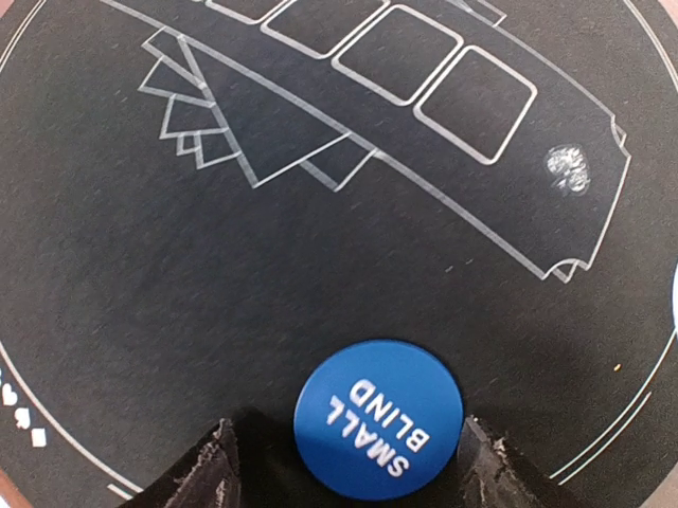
Q1. The surface at column 279, row 420 vs the surface at column 68, row 20, which is nearer the lens?
A1. The surface at column 279, row 420 is closer.

Q2. Tell me the distance from the viewpoint to the surface at column 475, row 187.
A2. Maybe 11.0 centimetres.

Q3. Say how far the surface at column 279, row 420 is from the surface at column 601, row 393.
A3. 10.9 centimetres

Q4. Camera-to-surface at column 107, row 365 range?
A4. It's roughly 9.7 centimetres from the lens.

Q5. Work out how far the surface at column 601, row 393 is from the camera's viewpoint.
A5. Close to 9.7 centimetres.

